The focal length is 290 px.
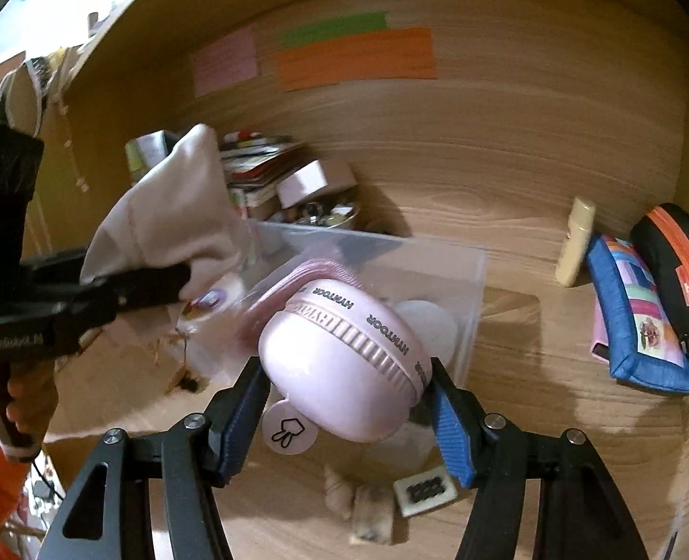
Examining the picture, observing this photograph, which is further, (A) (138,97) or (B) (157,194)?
(A) (138,97)

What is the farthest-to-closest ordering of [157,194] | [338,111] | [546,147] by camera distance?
1. [338,111]
2. [546,147]
3. [157,194]

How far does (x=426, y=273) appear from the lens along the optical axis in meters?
0.255

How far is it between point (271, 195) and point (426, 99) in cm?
22.0

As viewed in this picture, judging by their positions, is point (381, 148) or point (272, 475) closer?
point (272, 475)

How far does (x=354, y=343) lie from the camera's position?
8.4 centimetres

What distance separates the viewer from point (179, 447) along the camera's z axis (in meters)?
0.060

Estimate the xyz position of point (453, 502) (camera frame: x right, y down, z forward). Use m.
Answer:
(0.070, 0.139, 0.137)

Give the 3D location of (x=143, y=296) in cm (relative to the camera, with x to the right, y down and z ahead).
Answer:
(-8.8, 0.6, 10.7)

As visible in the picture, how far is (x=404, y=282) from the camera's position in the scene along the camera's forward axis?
0.273 meters

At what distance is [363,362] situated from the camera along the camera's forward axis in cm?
8.1

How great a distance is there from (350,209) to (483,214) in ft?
0.537

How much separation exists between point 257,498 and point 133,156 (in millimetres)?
431

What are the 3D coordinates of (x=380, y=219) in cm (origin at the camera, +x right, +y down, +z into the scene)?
(4.9, -8.3, 39.5)

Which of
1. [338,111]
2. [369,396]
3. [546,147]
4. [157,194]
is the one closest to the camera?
[369,396]

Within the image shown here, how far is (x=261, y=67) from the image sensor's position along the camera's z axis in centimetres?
32.4

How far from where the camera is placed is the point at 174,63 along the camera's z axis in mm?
357

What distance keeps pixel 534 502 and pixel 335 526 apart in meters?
0.131

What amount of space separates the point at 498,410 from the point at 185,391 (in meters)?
0.270

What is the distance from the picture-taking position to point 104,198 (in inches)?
13.80

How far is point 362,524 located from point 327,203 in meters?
0.328

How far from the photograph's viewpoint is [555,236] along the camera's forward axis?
29.1 cm

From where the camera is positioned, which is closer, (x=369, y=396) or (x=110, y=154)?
(x=369, y=396)
